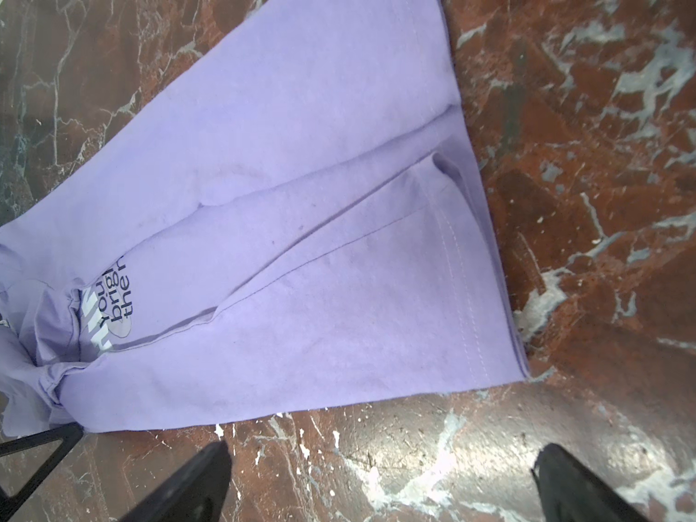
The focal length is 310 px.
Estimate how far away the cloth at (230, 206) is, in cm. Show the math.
True span: about 23.8 cm
Edge pixels: (210, 51), (259, 416)
Apparent span = sqrt((259 - 210)^2 + (416 - 51)^2) = 368 px
Distance = focal length * true span / apparent span = 310 * 23.8 / 368 = 20.0 cm
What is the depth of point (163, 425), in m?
0.264
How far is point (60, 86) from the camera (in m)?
0.316
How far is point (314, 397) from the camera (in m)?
0.192
